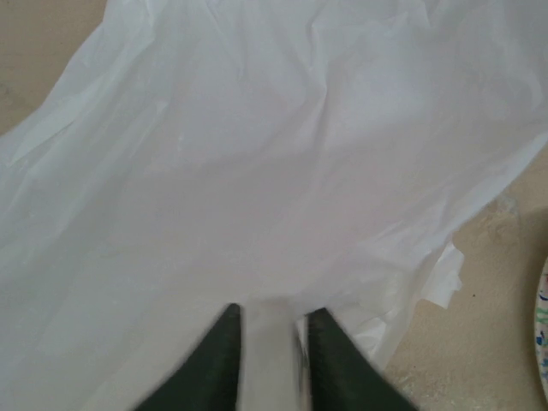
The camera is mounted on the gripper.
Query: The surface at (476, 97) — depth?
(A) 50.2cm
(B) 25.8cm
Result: (B) 25.8cm
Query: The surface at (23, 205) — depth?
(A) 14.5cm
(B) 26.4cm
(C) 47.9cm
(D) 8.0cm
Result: (B) 26.4cm
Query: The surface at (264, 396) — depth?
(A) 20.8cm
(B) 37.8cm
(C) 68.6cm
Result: (A) 20.8cm
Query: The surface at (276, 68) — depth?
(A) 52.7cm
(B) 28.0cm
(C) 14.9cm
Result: (B) 28.0cm
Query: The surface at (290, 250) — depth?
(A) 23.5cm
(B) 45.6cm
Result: (A) 23.5cm
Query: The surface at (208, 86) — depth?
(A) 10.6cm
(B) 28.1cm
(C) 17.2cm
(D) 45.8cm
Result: (B) 28.1cm
